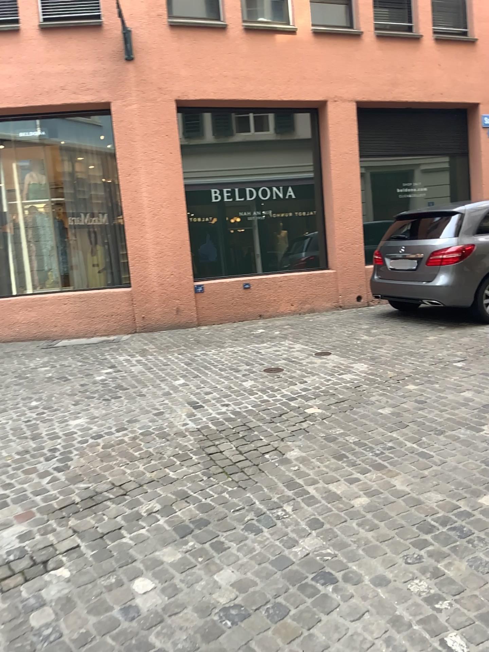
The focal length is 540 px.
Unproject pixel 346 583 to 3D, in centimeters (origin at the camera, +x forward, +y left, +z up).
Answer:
(220, -42, -107)

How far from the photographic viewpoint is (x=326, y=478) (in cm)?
307

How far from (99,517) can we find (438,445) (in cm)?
202

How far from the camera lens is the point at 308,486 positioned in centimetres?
300

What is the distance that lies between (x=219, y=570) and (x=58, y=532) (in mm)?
887

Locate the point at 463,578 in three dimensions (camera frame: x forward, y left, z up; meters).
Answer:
(2.18, -0.88, -1.04)

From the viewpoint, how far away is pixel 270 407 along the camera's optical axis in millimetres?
4293

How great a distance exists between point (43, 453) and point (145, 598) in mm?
1714

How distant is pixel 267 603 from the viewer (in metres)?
2.10

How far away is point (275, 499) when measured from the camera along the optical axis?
2891 mm

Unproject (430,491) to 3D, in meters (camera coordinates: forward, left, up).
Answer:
(2.82, -0.97, -0.90)

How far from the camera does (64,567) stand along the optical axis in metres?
2.40

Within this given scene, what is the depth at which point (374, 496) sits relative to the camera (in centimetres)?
283

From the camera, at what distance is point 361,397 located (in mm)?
4332

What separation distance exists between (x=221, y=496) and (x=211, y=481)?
0.20m

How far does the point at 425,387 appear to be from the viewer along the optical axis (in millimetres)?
4391
